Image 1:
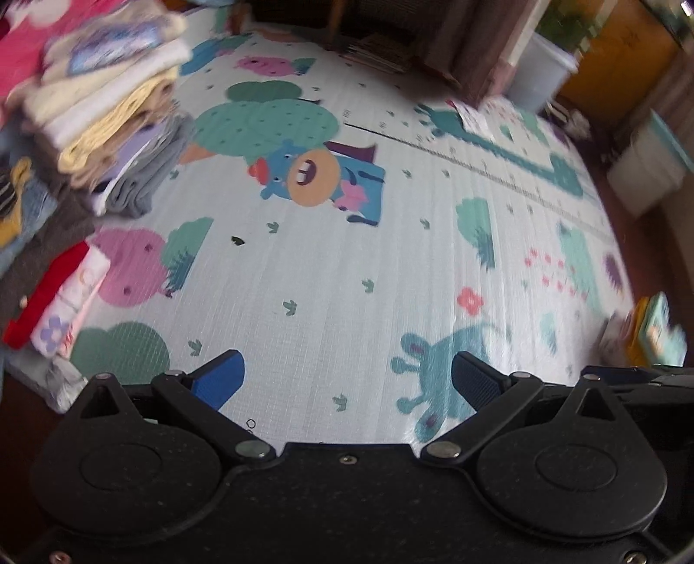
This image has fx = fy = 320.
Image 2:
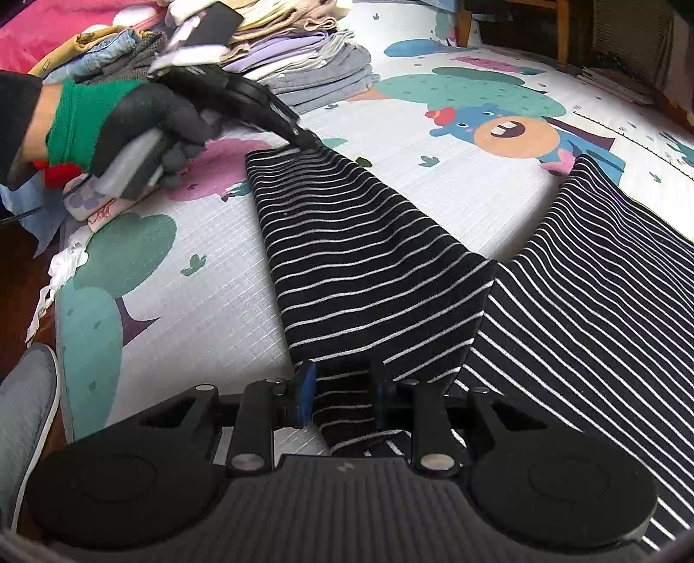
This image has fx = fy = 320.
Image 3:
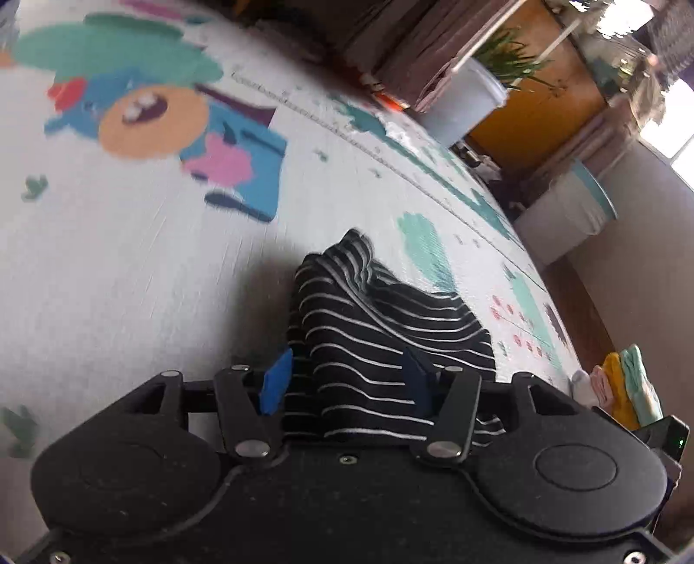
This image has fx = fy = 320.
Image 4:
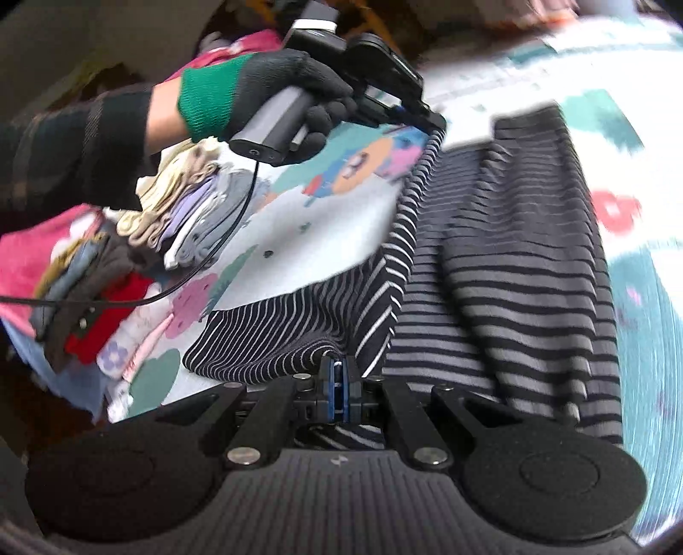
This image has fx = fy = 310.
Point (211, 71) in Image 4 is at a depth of nineteen centimetres.
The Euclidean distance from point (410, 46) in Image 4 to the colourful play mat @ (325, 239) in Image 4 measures one hundred fifteen centimetres.
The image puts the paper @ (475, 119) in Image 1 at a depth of ninety-two centimetres.
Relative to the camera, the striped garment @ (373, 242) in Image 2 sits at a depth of twenty-two centimetres.
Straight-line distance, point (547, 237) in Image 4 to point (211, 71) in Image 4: twenty-seven centimetres.
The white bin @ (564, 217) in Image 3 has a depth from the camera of one hundred twenty-one centimetres.
